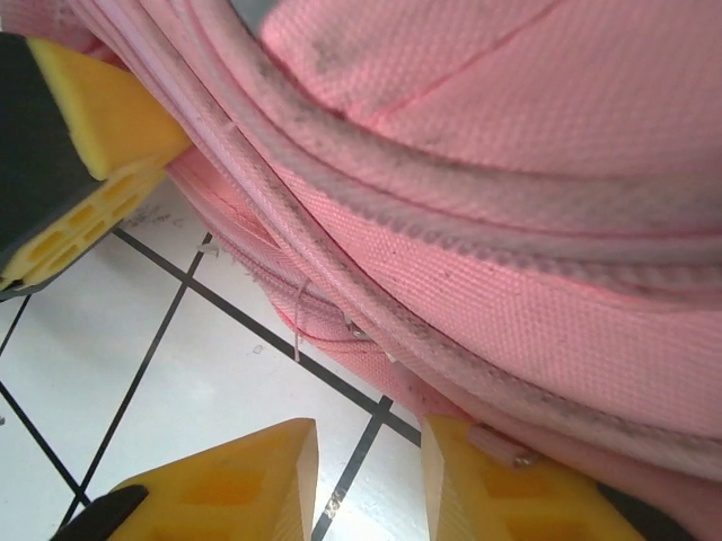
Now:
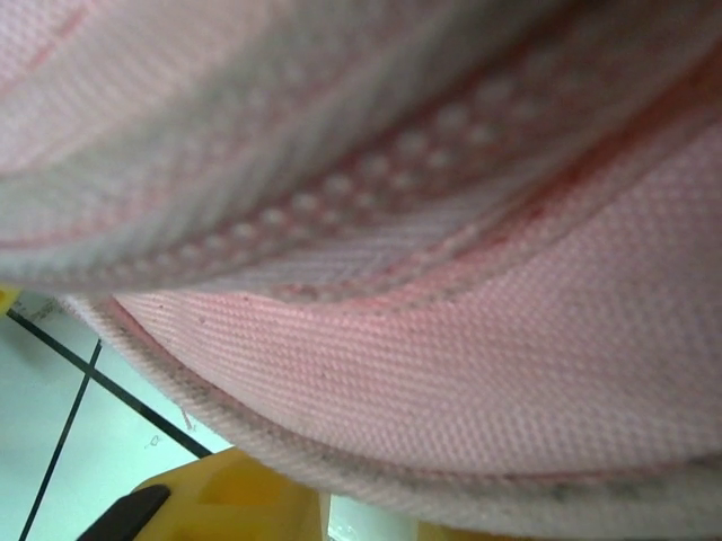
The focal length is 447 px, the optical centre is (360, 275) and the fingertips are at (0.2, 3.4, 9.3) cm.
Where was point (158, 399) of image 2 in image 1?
[272, 317]
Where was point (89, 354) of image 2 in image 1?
[188, 265]
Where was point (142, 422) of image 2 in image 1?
[245, 332]
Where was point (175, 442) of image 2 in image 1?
[281, 353]
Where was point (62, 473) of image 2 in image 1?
[157, 370]
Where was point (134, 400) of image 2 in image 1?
[240, 313]
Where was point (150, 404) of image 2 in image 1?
[259, 319]
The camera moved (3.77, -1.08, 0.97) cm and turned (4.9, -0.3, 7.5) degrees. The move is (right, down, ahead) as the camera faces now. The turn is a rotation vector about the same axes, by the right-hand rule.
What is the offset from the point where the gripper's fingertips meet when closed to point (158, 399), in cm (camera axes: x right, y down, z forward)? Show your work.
In image 1: (272, 317)
Lens distortion: small
Corrected for the turn = (272, 317) rotated by (-4.9, 0.3, -7.5) degrees = (282, 367)
Parallax in x = 282 - 158 = 124 px
Pixels from centre = 282 - 360 = -78 px
Depth = (focal length * move right - pixels from centre * move ahead) / parallax = (447 * 3.77 - (-78) * 0.97) / 124 = (1685.19 - (-75.66)) / 124 = 1760.85 / 124 = 14.2 cm
Right of the camera = (x - centre x) * depth / focal length = (158 - 360) * 14.2 / 447 = -6.4 cm
Down from the camera = (y - centre y) * depth / focal length = (399 - 275) * 14.2 / 447 = 3.9 cm
From the fingertips = (right, down, depth) - fingertips = (-6.4, 3.9, 14.2) - (0.2, 3.4, 9.3) = (-6.6, 0.5, 4.9) cm
If I closed now, would that point be between the fingertips? no
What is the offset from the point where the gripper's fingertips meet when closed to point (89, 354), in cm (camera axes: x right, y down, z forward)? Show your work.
In image 1: (188, 265)
Lens distortion: small
Corrected for the turn = (188, 265) rotated by (-4.9, 0.3, -7.5) degrees = (193, 326)
Parallax in x = 193 - 89 = 104 px
Pixels from centre = 193 - 360 = -167 px
Depth = (focal length * move right - pixels from centre * move ahead) / parallax = (447 * 3.77 - (-167) * 0.97) / 104 = (1685.19 - (-161.99)) / 104 = 1847.18 / 104 = 17.8 cm
Right of the camera = (x - centre x) * depth / focal length = (89 - 360) * 17.8 / 447 = -10.8 cm
Down from the camera = (y - centre y) * depth / focal length = (354 - 275) * 17.8 / 447 = 3.1 cm
From the fingertips = (right, down, depth) - fingertips = (-10.8, 3.1, 17.8) - (0.2, 3.4, 9.3) = (-11.0, -0.3, 8.5) cm
If I closed now, would that point be between the fingertips? no
